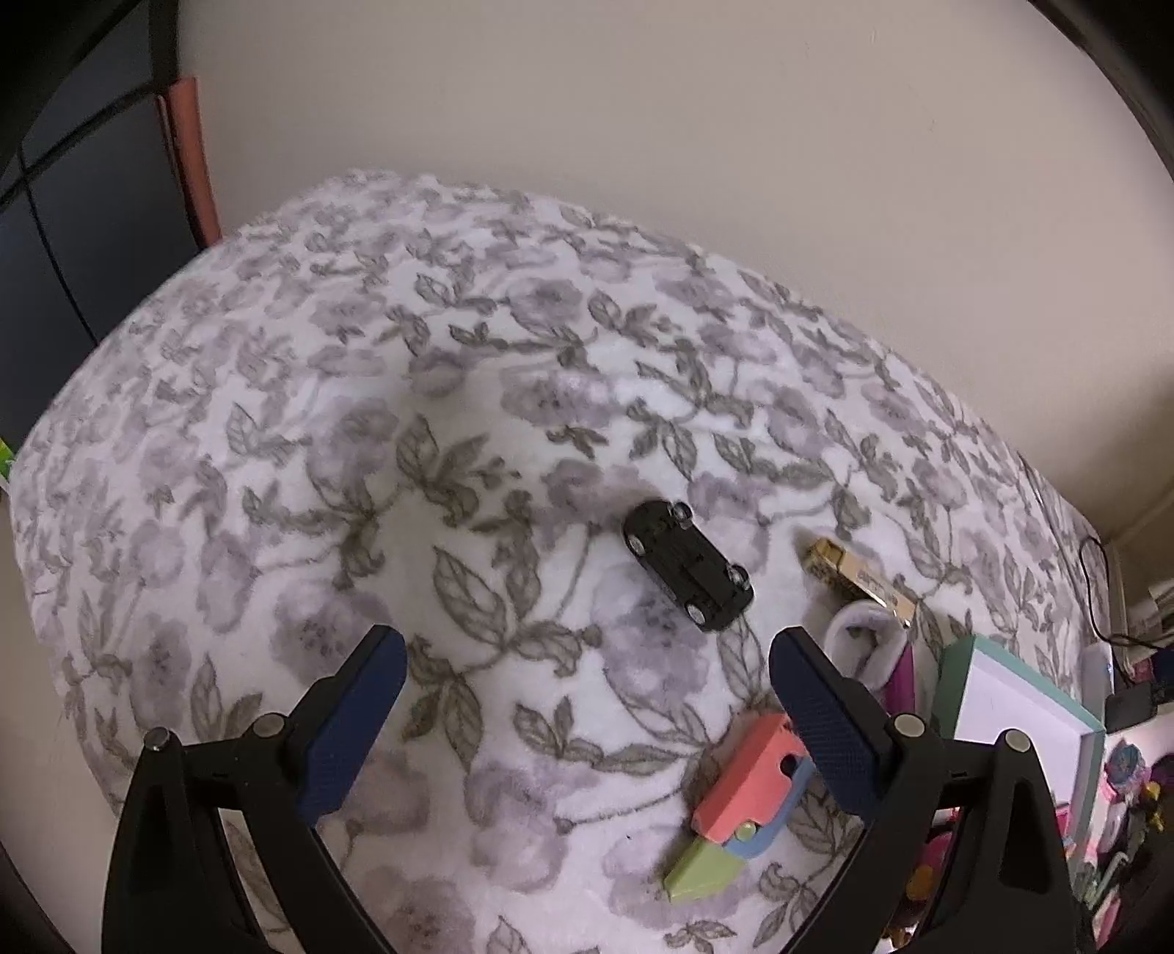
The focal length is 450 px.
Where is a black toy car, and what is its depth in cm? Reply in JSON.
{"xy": [687, 563], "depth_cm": 21.1}
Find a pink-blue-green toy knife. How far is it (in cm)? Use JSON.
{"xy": [742, 800], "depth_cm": 15.8}
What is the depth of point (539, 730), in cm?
18.8
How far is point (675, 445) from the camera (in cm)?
27.5
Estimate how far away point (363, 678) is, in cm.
8.6
